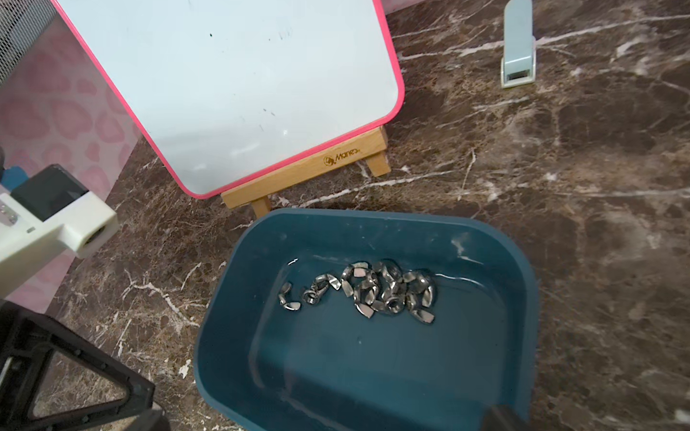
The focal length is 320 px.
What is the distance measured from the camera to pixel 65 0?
0.981 feet

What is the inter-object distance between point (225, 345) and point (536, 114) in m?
0.35

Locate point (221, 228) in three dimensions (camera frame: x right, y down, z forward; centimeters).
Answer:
(-17.1, 1.7, 43.2)

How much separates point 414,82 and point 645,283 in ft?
0.94

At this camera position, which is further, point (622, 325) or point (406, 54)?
point (406, 54)

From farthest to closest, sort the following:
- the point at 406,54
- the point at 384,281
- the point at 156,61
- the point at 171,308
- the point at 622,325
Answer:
the point at 406,54, the point at 171,308, the point at 156,61, the point at 384,281, the point at 622,325

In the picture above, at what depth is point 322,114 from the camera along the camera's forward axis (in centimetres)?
32.2

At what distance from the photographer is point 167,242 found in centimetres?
47.2

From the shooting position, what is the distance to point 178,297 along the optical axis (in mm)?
401

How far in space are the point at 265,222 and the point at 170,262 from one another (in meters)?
0.23

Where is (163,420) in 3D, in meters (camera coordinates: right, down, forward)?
(-0.052, 0.055, 0.084)

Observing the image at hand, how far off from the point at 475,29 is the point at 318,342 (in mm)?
371

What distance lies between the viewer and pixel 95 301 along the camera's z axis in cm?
48.0

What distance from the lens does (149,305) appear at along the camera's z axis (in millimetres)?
418

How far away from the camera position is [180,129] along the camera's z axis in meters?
0.35

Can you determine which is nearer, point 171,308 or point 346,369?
point 346,369

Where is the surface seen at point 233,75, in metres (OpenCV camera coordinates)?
(-0.109, -0.124, 0.315)

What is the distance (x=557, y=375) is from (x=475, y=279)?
76 millimetres

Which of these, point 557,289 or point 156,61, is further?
point 156,61

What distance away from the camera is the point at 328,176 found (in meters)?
0.39

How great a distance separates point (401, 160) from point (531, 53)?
137 millimetres

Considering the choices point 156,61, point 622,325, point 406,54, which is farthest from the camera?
point 406,54

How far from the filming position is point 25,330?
0.469 feet
